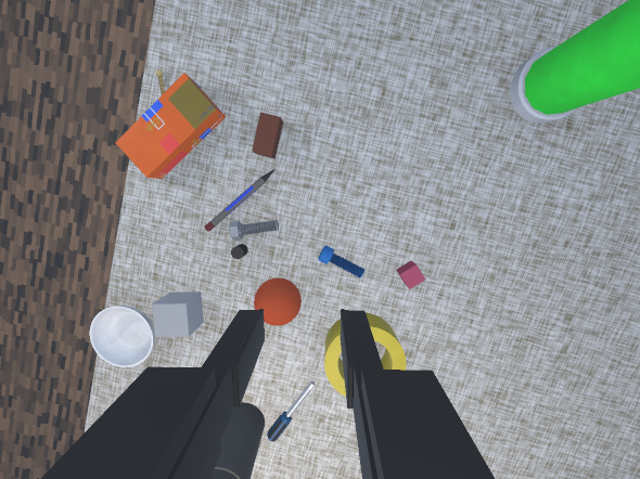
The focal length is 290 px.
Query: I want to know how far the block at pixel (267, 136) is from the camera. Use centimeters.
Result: 38.2cm
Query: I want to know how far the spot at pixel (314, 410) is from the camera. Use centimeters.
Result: 47.1cm
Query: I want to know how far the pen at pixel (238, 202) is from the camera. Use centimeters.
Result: 41.4cm
